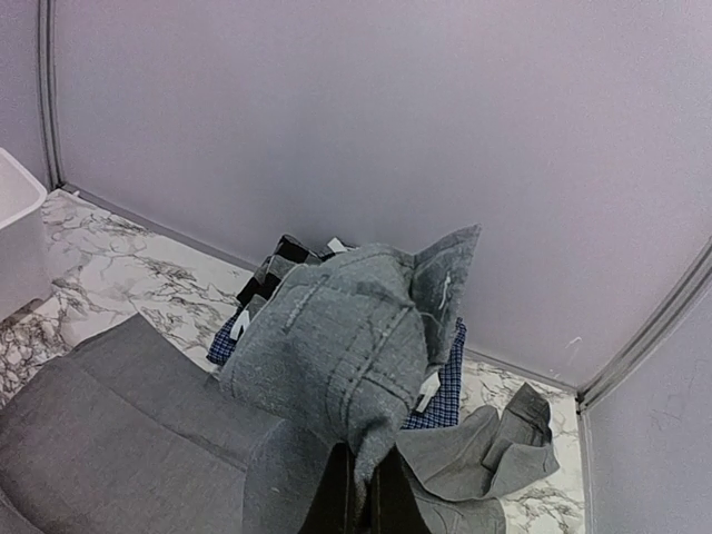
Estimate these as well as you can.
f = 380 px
Operator: How far does the camera sit from the point at (386, 47)? In m, please.
Robot: 0.407 meters
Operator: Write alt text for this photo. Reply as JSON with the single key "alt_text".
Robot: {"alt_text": "A robot gripper holding bunched grey fabric above a marble-patterned surface, with checked cloth behind it and a white container at the left edge."}
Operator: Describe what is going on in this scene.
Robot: A dark gripper at the bottom of the view is pinching a piece of grey, stitched fabric and holding it bunched up. More grey cloth is spread out below it, and some checked fabric is partly hidden behind it. Plain pale grey panels enclose the area, and part of a white container shows at the left edge.
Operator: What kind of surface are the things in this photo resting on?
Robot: They are on a white surface with a grey marble pattern.
Operator: Given the point seen at (356, 345) and the point seen at (501, 451), return the one farther from the camera.
Robot: the point seen at (501, 451)
Operator: Of the two, the point at (317, 53) and the point at (555, 83), which one is farther back?
Robot: the point at (317, 53)
